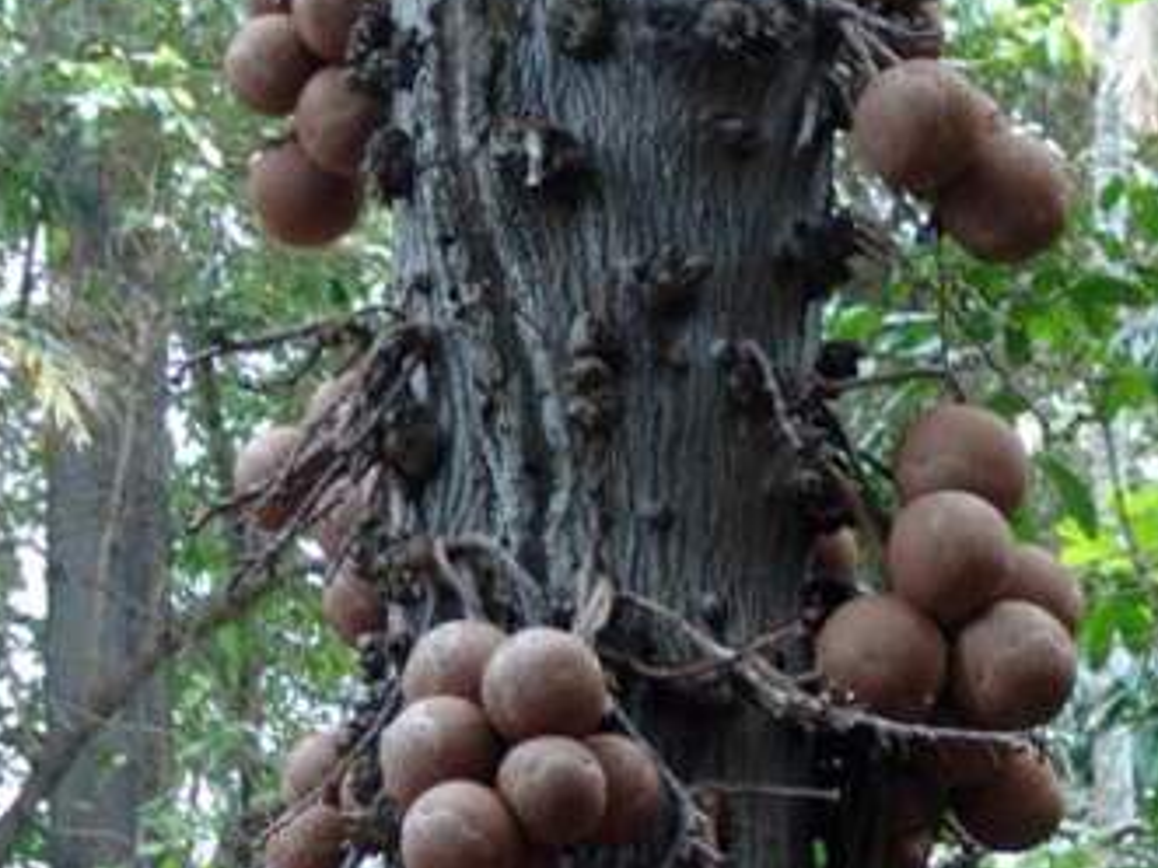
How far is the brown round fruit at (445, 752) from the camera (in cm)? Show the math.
Opposite edges: (379, 781), (495, 739)
Physical span ≈ 15.1 cm
Span in pixels = √((495 − 379)² + (781 − 739)²) = 123 px
Focal length ≈ 4260 px
Depth = focal length × physical span / span in pixels = 4260 × 15.1 / 123 = 523.0 cm
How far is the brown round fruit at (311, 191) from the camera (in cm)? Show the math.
Opposite edges: (247, 194), (363, 194)
Physical span ≈ 17.1 cm
Span in pixels = 363 − 247 = 116 px
Depth = focal length × physical span / span in pixels = 4260 × 17.1 / 116 = 628.0 cm
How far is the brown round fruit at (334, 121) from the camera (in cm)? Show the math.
Opposite edges: (336, 66), (336, 175)
Physical span ≈ 15.7 cm
Span in pixels = 175 − 66 = 109 px
Depth = focal length × physical span / span in pixels = 4260 × 15.7 / 109 = 613.6 cm
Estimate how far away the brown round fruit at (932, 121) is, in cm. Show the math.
Opposite edges: (960, 71), (881, 186)
Physical span ≈ 18.4 cm
Span in pixels = √((960 − 881)² + (186 − 71)²) = 140 px
Depth = focal length × physical span / span in pixels = 4260 × 18.4 / 140 = 559.9 cm
